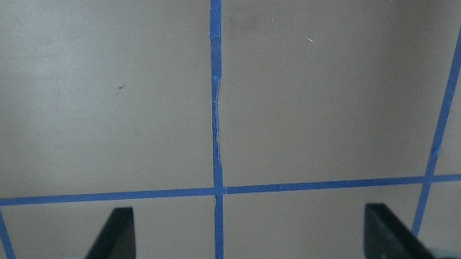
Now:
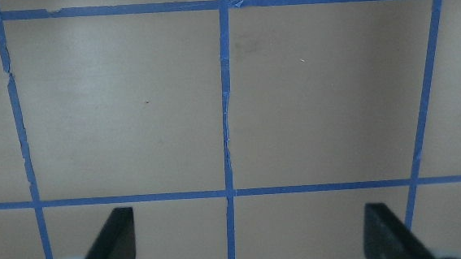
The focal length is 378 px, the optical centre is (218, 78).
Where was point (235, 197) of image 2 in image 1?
[224, 195]
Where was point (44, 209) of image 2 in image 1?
[1, 207]
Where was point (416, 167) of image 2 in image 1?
[433, 164]
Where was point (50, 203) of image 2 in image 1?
[9, 201]
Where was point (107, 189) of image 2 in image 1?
[75, 186]
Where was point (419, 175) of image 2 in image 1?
[435, 172]
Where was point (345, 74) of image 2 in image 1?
[361, 57]
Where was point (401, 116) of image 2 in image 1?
[421, 107]
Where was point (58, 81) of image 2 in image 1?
[8, 61]
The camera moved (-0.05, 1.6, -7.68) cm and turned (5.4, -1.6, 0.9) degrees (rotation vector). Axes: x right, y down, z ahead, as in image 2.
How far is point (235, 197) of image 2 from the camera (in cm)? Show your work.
In image 1: (224, 195)
Lens distortion: small
Without the rotation = (224, 195) rotated by (-5.4, 1.6, -0.9) degrees = (237, 235)
Shift in y = 235 − 197 = 38 px
Pixels from centre = 235 − 78 = 157 px
Depth = (focal length × move down − pixels from centre × move ahead) ÷ shift = (378 × 1.6 − 157 × (-7.68)) ÷ 38 = (604.8 − (-1205.76)) ÷ 38 = 1810.56 ÷ 38 = 47.6 cm
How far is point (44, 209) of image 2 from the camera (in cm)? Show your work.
In image 1: (1, 207)
Lens distortion: small
Without the rotation = (1, 207) rotated by (-5.4, 1.6, -0.9) degrees = (9, 249)
Shift in y = 249 − 209 = 40 px
Pixels from centre = 249 − 78 = 171 px
Depth = (focal length × move down − pixels from centre × move ahead) ÷ shift = (378 × 1.6 − 171 × (-7.68)) ÷ 40 = (604.8 − (-1313.28)) ÷ 40 = 1918.08 ÷ 40 = 48.0 cm
